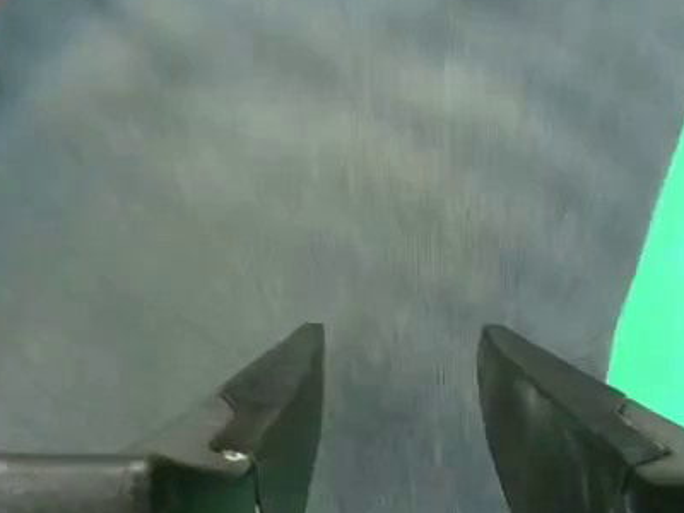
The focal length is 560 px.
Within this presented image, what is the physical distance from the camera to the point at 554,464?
0.075 meters

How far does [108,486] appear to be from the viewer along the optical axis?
0.035 m

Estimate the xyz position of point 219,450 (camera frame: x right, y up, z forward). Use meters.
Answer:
(-0.013, -0.021, 0.060)

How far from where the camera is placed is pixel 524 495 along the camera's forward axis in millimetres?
85

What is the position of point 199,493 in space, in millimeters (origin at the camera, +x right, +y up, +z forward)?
(-11, -19, 44)

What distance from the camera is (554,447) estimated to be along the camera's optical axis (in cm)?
7.5

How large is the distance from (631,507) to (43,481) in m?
0.056

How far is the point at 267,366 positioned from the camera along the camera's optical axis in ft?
0.280

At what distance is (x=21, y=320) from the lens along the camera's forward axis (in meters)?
0.185

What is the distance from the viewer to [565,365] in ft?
0.288

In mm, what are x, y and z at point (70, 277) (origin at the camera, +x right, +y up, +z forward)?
(-95, -8, 192)

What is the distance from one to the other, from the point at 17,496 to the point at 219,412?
0.035 metres

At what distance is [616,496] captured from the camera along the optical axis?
0.198ft

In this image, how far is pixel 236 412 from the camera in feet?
0.229
